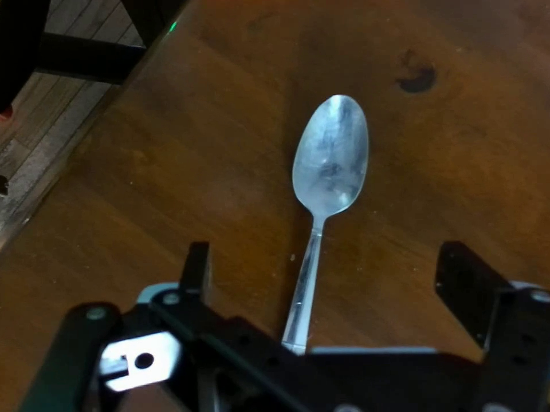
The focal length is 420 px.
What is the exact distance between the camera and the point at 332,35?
21.3cm

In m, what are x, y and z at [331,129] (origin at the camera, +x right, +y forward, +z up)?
(0.025, 0.194, 0.035)

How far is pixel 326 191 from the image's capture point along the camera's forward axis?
0.636 ft

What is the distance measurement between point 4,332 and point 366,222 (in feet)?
0.60

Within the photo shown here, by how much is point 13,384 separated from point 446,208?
223 millimetres

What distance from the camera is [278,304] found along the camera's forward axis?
0.20 metres

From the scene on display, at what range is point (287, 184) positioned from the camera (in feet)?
0.67

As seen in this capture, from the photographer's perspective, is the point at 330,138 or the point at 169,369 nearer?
the point at 169,369

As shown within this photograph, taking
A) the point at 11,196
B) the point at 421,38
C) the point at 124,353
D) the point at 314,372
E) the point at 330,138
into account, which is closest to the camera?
the point at 314,372

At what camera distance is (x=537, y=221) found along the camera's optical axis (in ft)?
0.68

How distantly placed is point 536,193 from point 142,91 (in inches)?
7.78

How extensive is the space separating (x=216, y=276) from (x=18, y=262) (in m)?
0.10

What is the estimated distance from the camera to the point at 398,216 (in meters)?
0.21

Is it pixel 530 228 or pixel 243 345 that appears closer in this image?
pixel 243 345

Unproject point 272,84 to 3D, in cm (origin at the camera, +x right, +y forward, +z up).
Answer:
(-0.2, 21.0, 6.1)

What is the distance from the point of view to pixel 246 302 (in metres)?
0.20

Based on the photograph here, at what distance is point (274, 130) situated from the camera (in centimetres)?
20.8

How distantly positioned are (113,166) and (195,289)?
0.11 meters

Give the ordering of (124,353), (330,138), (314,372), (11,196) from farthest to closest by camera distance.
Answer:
(11,196) → (330,138) → (124,353) → (314,372)

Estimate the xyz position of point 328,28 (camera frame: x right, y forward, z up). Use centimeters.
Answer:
(2.6, 21.3, 8.9)

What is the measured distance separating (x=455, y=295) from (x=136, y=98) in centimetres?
16.6

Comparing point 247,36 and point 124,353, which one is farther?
point 247,36

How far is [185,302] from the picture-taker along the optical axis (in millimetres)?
112
